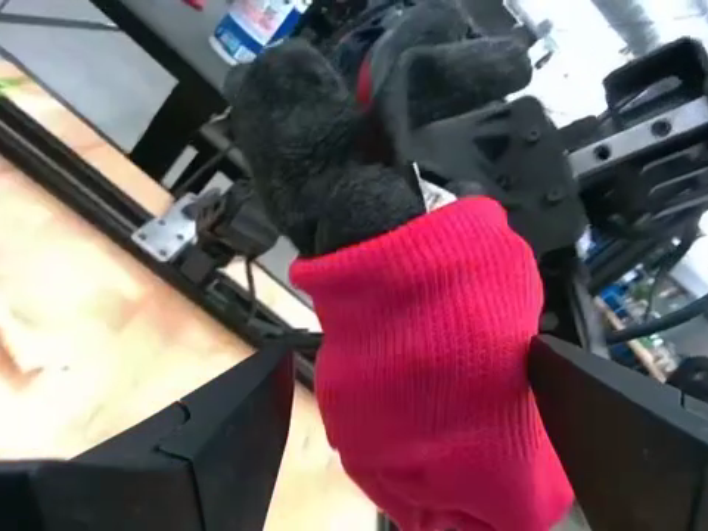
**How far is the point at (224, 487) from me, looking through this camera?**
0.069 meters.

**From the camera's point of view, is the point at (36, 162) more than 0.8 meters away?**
No.

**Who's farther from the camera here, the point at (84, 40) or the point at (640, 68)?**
The point at (84, 40).

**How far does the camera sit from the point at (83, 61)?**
2.737 meters.

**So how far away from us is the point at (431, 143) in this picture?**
0.146 meters.

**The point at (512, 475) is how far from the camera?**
0.111 meters.

